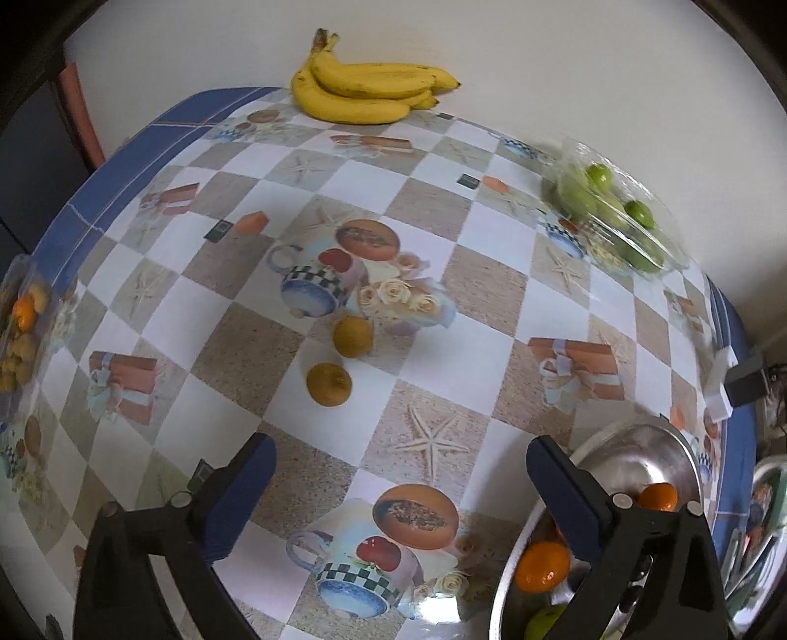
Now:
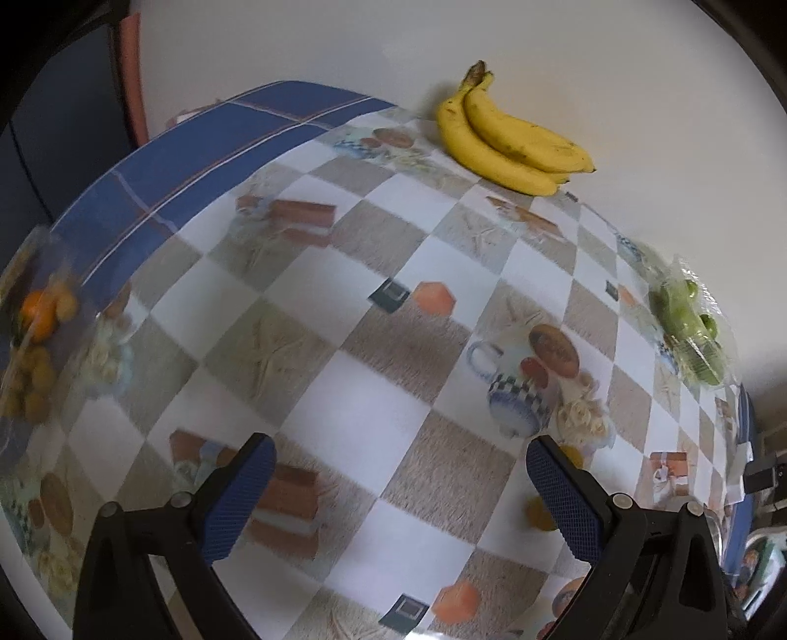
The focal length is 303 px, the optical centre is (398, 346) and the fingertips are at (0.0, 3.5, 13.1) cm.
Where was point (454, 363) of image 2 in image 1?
[256, 265]
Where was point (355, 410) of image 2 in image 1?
[183, 313]
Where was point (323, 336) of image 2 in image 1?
[173, 270]
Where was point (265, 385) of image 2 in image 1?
[138, 310]
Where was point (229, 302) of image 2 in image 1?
[127, 265]
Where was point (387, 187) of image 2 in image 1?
[240, 156]
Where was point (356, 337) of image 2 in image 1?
[192, 265]
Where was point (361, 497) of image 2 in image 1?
[179, 374]
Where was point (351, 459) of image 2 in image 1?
[176, 346]
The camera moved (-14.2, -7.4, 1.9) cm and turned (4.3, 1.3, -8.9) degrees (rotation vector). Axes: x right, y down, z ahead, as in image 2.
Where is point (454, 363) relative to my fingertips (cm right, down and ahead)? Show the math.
In image 1: (256, 265)
Lens distortion: too large to triangulate
Depth ≈ 19.3 cm
Right of the camera = (x - centre x) × depth / focal length = (454 - 398) × 19.3 / 303 = 3.6 cm
Down from the camera = (y - centre y) × depth / focal length = (363 - 346) × 19.3 / 303 = 1.1 cm
From the fingertips = (right, down, depth) - fingertips = (3.6, 1.1, 19.3) - (0.0, 3.5, 13.1) = (3.6, -2.4, 6.2) cm
Between the fingers? no
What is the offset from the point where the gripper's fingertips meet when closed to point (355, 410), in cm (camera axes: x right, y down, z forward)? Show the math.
In image 1: (183, 313)
Lens distortion: too large to triangulate
Depth ≈ 16.8 cm
Right of the camera = (x - centre x) × depth / focal length = (355 - 398) × 16.8 / 303 = -2.4 cm
Down from the camera = (y - centre y) × depth / focal length = (410 - 346) × 16.8 / 303 = 3.5 cm
From the fingertips = (right, down, depth) - fingertips = (-2.4, 3.5, 16.8) - (0.0, 3.5, 13.1) = (-2.4, 0.0, 3.7) cm
Between the fingers? no
